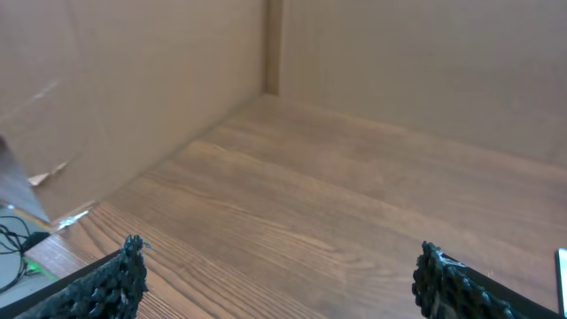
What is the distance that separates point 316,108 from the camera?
3.220 feet

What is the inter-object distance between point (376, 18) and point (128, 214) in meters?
0.777

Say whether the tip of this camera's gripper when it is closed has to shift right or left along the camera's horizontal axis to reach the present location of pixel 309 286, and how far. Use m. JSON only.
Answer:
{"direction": "right", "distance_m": 0.040}

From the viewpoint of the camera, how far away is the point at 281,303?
0.425 metres

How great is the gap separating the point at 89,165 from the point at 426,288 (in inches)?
24.03

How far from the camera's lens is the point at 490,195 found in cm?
64.2

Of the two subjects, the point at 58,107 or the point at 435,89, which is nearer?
the point at 58,107

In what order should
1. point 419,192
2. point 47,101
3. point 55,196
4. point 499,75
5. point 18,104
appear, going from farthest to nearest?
point 499,75 > point 419,192 > point 55,196 > point 47,101 > point 18,104

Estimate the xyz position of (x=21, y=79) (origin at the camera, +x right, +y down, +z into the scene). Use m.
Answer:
(-0.376, -0.116, 0.408)

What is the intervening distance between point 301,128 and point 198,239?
0.466 metres

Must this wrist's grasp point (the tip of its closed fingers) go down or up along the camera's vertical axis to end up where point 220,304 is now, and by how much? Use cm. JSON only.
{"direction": "down", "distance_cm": 17.8}

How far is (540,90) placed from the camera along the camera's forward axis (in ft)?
2.291

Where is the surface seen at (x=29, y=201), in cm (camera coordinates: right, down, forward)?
(-44.1, 7.2, 49.3)

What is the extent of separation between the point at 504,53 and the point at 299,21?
55.1cm

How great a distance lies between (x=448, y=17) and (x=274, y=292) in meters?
0.753

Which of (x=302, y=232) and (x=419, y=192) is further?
(x=419, y=192)

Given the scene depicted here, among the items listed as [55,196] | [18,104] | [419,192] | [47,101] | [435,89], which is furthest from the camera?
[435,89]

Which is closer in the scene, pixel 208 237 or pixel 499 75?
pixel 208 237

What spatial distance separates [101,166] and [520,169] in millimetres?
977

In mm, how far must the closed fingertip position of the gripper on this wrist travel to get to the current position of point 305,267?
408

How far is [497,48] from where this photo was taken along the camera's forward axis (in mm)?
696

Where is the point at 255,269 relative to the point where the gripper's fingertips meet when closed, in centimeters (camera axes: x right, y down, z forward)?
(-4.6, 14.5, 37.4)

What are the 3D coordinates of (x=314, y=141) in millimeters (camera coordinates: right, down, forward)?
(82, -52, 804)

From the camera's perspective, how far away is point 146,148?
2.137 feet

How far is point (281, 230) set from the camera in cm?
53.7

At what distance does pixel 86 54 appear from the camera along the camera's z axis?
476mm

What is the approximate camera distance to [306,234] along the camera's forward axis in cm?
53.1
